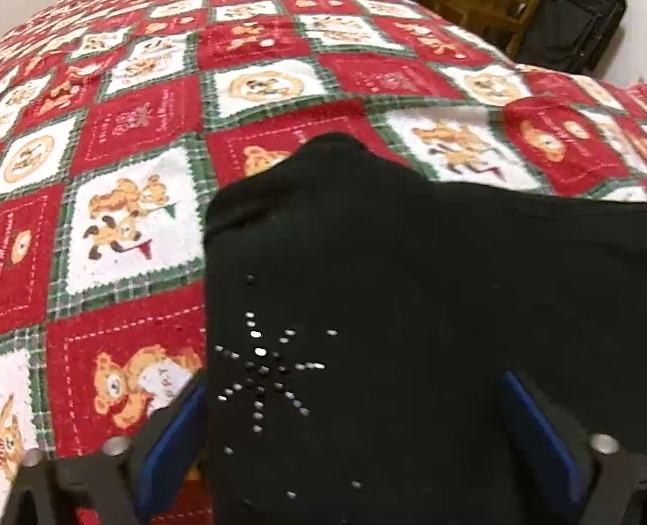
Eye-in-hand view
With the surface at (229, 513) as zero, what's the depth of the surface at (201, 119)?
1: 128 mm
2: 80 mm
1
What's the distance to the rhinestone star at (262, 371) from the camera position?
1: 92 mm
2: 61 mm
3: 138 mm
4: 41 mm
1
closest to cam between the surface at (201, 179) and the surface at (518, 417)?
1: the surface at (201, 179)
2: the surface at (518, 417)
2
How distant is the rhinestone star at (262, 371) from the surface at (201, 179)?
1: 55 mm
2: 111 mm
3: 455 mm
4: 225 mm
2
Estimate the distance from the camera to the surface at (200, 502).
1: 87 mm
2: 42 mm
1
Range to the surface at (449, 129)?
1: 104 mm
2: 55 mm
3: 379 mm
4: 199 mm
4
